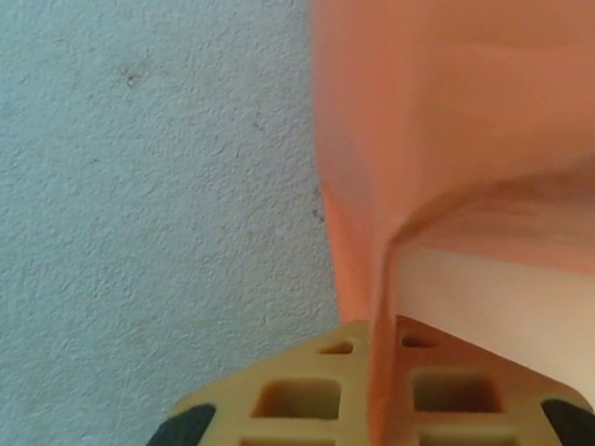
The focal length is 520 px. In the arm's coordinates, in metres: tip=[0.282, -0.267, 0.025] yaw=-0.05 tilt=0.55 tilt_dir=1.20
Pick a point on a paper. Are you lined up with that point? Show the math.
Paper: at (552, 35)
Going straight down, the gripper lands at: (369, 331)
Offset right in the picture: about 0.038 m
Offset up in the picture: about 0.060 m
Picture right, in the arm's axes = (cos(yaw), sin(yaw)) = (cos(-0.05), sin(-0.05)) = (0.999, -0.050)
Picture up, in the arm's axes = (-sin(yaw), cos(yaw)) = (0.050, 0.999)
Move = offset right * picture right + offset up * picture up = 0.038 * (0.999, -0.050) + 0.060 * (0.050, 0.999) = (0.041, 0.058) m
Goal = tip + move = (0.282, -0.267) + (0.041, 0.058) = (0.323, -0.209) m
Distance to move = sqrt(0.041^2 + 0.058^2) = 0.071 m
Lined up (within 0.02 m)? 0.071 >= 0.02, so no
